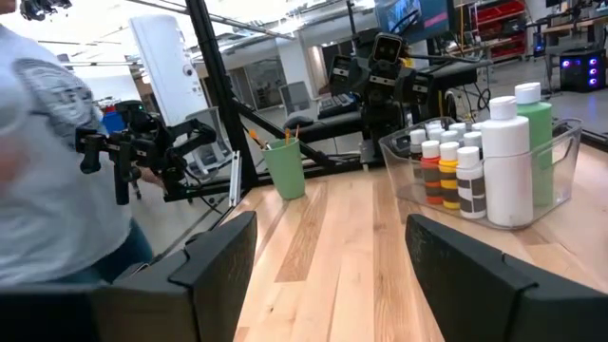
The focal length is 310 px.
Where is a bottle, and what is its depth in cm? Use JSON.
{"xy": [505, 129], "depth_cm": 35.6}
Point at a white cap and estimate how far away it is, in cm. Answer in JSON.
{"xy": [503, 104], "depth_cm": 35.7}
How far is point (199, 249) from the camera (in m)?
0.075
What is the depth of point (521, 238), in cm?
37.5
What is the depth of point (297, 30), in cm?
471.4
